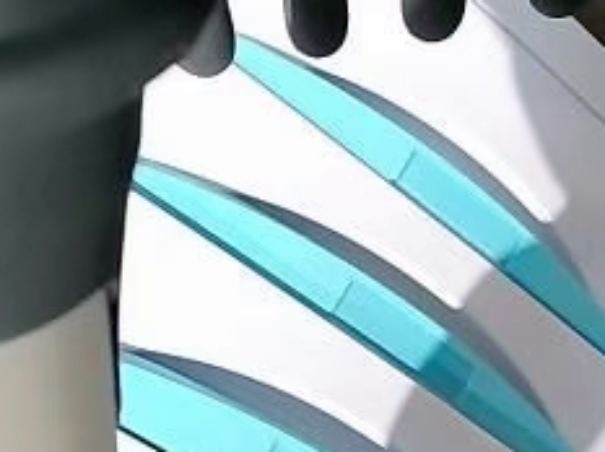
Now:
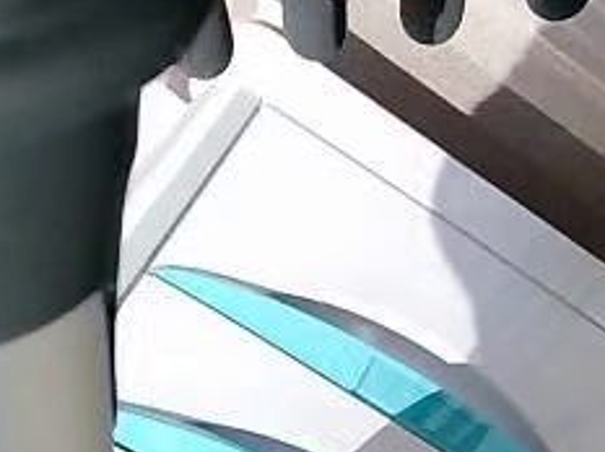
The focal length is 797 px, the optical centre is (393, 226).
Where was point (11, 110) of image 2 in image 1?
on the gripper
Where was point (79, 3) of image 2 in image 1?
on the gripper
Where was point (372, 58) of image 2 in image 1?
out of view
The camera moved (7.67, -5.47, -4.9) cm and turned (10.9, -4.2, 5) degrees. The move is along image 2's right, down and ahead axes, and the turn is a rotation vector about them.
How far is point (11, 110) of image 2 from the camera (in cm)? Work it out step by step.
Match in image 1: it moves with the camera, so can't triangulate
Depth by eye ≈ 5.1 cm
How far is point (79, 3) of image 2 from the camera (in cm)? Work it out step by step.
Match in image 1: it moves with the camera, so can't triangulate
Depth by eye ≈ 5.1 cm
